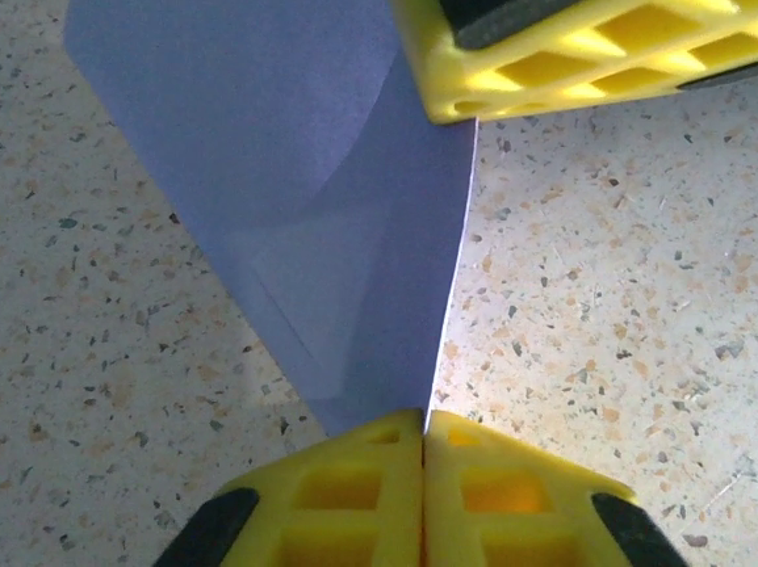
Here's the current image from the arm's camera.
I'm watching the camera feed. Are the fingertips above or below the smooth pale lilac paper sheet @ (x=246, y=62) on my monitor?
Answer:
below
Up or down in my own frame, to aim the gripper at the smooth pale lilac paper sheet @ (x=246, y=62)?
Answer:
up
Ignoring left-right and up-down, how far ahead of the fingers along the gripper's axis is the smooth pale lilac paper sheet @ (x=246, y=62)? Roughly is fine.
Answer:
6 centimetres
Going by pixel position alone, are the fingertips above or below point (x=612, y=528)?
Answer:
above
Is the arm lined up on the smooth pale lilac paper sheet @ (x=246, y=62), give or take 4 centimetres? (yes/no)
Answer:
no
